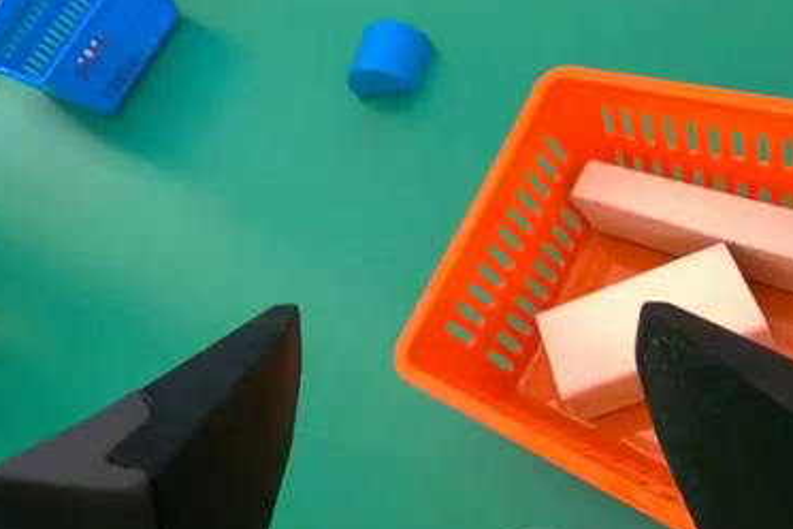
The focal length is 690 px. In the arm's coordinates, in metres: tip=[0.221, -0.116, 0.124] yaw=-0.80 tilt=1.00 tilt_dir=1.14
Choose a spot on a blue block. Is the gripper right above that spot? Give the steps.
Blue block: at (389, 67)
Where the gripper would land: (629, 452)
Offset right in the image ≈ -0.085 m
Offset up in the image ≈ 0.185 m
Image right, in the arm's axes = (cos(yaw), sin(yaw)) = (cos(-0.80), sin(-0.80)) = (0.697, -0.717)
Image up, in the arm's axes = (-sin(yaw), cos(yaw)) = (0.717, 0.697)
Move = offset right · image right + offset up · image up = -0.085 · (0.697, -0.717) + 0.185 · (0.717, 0.697) = (0.073, 0.190) m
Goal = tip + move = (0.221, -0.116) + (0.073, 0.190) = (0.294, 0.074) m
Length of the move = √(0.073² + 0.190²) = 0.204 m
Lined up (within 0.02 m)? 0.204 ≥ 0.02, so no
